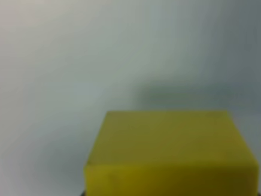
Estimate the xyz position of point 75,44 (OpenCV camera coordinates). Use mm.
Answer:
(-22, -22, 151)

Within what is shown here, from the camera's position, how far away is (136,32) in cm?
15.1

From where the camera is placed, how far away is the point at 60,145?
0.166 meters

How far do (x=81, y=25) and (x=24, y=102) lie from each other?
41mm

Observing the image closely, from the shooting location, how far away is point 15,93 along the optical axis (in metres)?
0.157

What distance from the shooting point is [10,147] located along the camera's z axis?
16.5cm

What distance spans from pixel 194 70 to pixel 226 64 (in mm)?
14

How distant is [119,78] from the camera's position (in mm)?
157

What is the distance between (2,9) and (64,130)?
0.181 ft

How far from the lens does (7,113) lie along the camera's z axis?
15.9cm

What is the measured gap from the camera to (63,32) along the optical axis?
0.150 metres

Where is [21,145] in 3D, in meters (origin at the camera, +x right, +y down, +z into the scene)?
(-0.048, 0.021, 0.165)

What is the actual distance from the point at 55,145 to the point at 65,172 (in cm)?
1.5

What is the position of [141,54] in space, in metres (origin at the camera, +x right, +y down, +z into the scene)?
(0.005, -0.018, 0.154)

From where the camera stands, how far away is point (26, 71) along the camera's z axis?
0.154 m

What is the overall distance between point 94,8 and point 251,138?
93mm

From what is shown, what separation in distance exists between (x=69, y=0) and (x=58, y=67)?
2.7 cm

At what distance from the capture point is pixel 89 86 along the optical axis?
0.157 metres
